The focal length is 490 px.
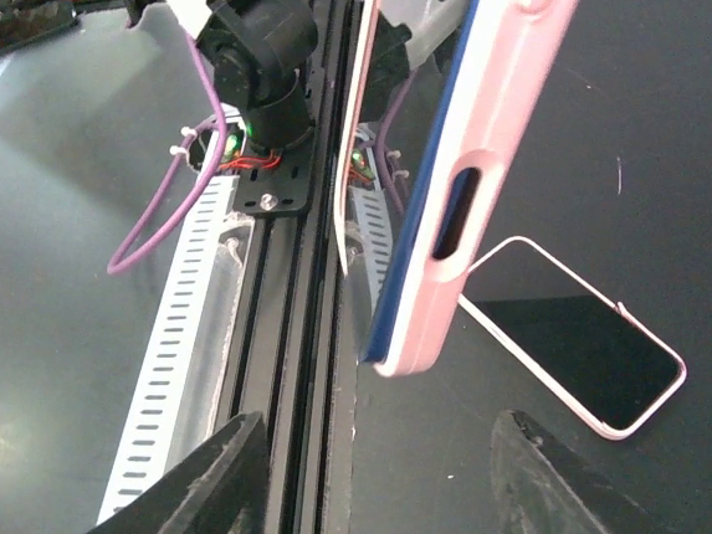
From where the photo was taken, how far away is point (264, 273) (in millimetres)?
416

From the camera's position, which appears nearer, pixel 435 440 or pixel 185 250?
pixel 435 440

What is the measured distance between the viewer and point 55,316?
0.43 metres

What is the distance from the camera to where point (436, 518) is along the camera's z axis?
0.29m

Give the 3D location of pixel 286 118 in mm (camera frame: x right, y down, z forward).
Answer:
(-62, -133, 439)

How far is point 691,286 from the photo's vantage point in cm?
34.3

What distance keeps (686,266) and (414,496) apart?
0.26 m

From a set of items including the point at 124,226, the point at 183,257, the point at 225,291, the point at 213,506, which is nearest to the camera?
the point at 213,506

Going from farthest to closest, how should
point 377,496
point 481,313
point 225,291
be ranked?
point 225,291 → point 481,313 → point 377,496

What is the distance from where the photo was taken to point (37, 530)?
1.092 feet

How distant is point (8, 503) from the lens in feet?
1.14

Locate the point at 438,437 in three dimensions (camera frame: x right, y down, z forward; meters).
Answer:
(0.054, 0.113, 0.320)

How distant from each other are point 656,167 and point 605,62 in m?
0.14

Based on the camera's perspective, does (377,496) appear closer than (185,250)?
Yes

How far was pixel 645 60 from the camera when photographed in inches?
18.63

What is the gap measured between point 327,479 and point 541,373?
0.521ft

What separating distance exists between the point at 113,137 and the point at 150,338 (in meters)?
0.27

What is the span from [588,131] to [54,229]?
522mm

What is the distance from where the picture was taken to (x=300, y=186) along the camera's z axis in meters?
0.44

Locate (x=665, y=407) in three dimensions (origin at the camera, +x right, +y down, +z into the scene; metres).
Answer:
(0.199, 0.091, 0.304)

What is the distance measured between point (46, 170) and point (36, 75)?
202 mm

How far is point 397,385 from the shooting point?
34.4cm

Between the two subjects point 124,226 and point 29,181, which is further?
point 29,181
